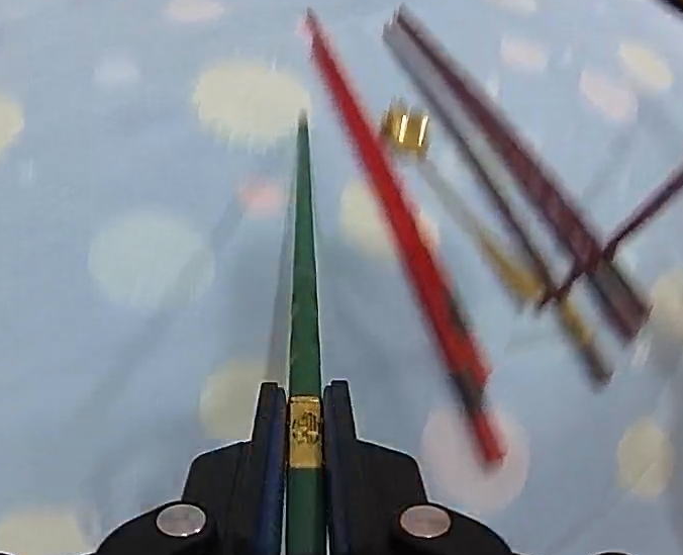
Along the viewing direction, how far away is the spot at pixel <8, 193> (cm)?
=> Approximately 23.5 centimeters.
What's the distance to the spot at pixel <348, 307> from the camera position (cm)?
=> About 24.4 centimeters.
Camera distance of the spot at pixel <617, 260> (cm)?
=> The depth is 29.4 centimeters.
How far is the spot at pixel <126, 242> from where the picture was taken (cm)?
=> Approximately 23.7 centimeters.
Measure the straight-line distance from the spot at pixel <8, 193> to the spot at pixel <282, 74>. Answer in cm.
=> Approximately 15.4 centimeters.
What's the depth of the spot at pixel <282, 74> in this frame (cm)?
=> I'd say 31.4 centimeters.
